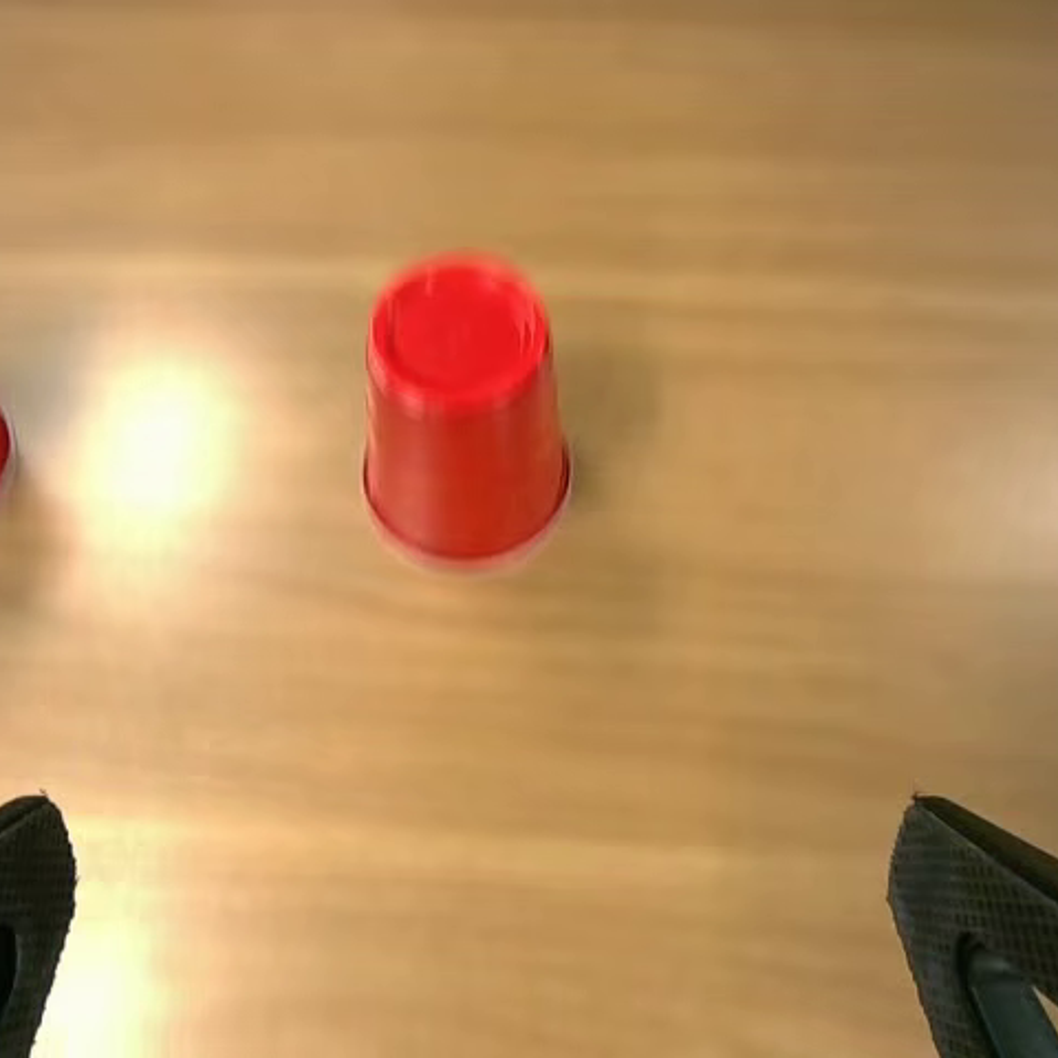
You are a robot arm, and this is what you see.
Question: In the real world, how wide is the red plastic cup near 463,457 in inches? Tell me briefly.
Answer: That'd be about 2.7 in.

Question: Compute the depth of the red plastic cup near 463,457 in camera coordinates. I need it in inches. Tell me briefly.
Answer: Approximately 12.0 in.

